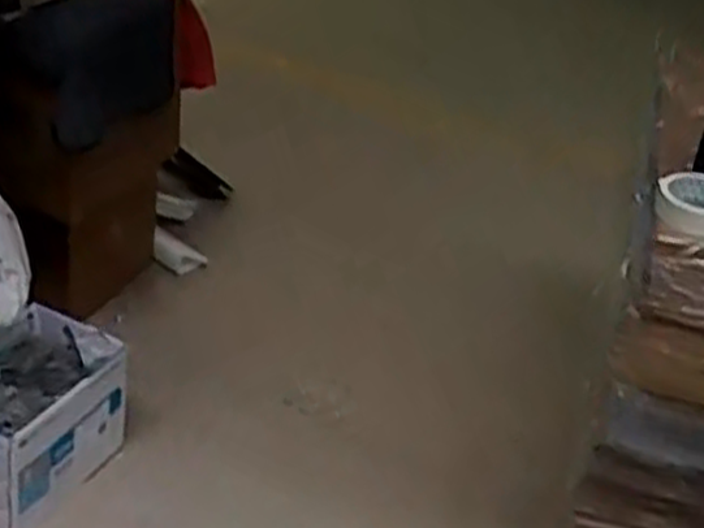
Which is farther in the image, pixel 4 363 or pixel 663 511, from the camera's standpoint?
pixel 4 363

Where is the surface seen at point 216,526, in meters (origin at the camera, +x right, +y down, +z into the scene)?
(-0.244, 0.473, 1.817)

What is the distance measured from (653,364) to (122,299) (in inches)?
54.06

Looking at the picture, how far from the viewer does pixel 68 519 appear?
175.7 centimetres

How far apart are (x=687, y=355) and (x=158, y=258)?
5.184ft

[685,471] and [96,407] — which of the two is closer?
[685,471]

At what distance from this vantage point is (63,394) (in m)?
1.708

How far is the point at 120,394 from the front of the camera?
6.159 feet

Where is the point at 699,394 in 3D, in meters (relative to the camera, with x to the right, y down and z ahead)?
(0.430, 0.162, 1.245)

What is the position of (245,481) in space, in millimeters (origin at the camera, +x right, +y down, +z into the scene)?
(-200, 409, 1891)

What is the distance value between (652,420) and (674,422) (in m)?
0.030

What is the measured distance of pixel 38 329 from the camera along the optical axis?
1.879 m

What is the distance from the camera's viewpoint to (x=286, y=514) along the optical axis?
1.858 metres

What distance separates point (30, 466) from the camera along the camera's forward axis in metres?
1.630

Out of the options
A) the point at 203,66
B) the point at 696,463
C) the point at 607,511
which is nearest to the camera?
the point at 696,463

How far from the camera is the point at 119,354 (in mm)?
1833

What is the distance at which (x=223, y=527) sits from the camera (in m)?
1.818

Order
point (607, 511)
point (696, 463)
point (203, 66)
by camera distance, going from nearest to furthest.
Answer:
point (696, 463) → point (607, 511) → point (203, 66)

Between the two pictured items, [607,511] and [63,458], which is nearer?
[607,511]

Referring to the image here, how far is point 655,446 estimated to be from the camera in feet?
4.636

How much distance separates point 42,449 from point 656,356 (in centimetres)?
102.4

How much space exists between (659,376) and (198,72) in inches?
48.88

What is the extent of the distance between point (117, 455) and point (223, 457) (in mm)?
198
